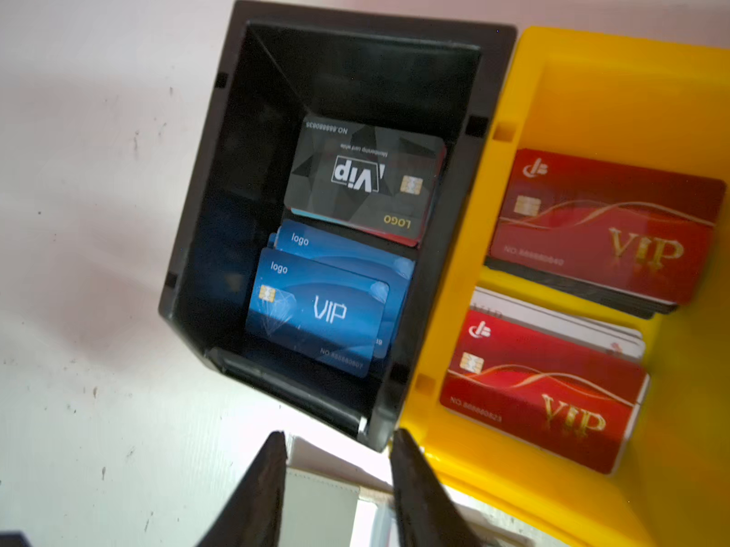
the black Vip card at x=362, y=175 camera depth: 18.1 centimetres.
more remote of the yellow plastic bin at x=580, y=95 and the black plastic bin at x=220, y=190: The black plastic bin.
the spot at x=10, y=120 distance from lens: 26.9 centimetres.
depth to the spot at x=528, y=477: 14.7 centimetres.
